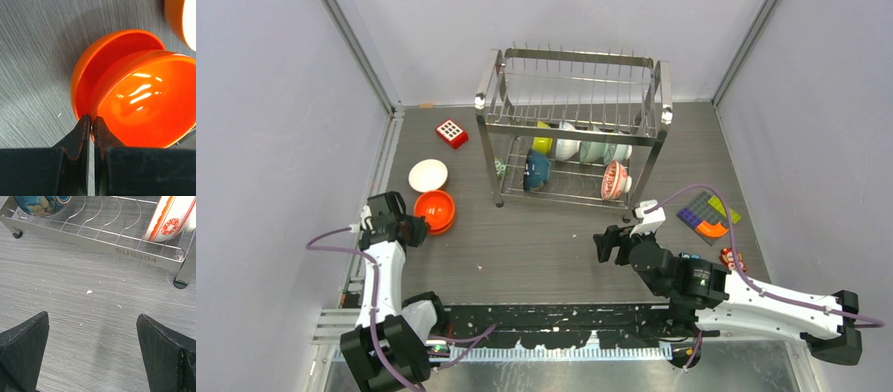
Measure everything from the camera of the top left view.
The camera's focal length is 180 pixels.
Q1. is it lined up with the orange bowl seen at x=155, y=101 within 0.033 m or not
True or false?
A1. False.

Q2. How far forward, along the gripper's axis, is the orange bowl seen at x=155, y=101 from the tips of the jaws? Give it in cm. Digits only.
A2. 3.7

